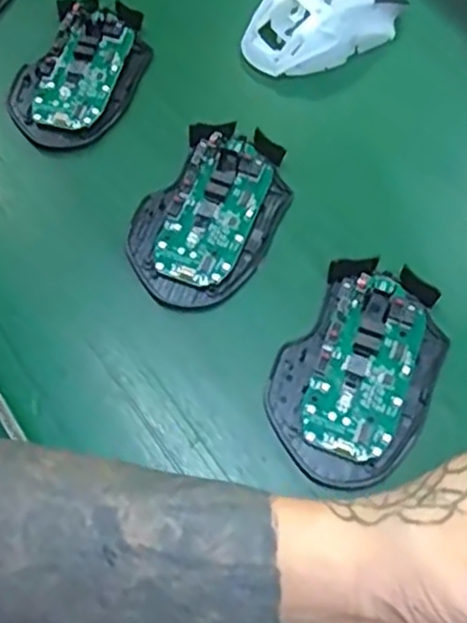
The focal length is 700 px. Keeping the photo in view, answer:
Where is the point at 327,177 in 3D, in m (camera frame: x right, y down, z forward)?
(0.055, -0.079, 0.412)

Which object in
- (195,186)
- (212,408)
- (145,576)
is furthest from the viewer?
(195,186)

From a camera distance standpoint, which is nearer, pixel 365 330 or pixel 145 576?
pixel 145 576

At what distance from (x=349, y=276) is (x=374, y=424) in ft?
0.262

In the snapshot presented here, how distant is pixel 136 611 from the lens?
264 mm

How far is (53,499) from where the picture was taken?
10.29 inches

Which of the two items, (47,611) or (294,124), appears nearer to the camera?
(47,611)

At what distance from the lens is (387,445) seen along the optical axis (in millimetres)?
336

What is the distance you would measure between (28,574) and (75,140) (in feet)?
0.858

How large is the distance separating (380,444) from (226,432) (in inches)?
2.90

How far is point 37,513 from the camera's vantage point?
0.846 feet

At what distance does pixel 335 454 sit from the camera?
0.337m

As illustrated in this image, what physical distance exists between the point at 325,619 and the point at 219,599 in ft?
0.126

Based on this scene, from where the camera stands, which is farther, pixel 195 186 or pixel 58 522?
pixel 195 186

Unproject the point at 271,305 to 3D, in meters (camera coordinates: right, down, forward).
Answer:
(0.020, -0.003, 0.376)

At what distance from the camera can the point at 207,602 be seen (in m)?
0.259

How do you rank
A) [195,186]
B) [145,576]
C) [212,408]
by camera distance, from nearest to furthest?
1. [145,576]
2. [212,408]
3. [195,186]

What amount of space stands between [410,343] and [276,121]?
164mm

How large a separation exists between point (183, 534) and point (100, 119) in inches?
10.76

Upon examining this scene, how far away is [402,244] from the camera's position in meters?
0.404

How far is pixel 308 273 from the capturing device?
1.262 ft

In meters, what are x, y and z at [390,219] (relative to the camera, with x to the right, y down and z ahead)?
(0.090, -0.053, 0.407)

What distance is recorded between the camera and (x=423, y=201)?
415 mm
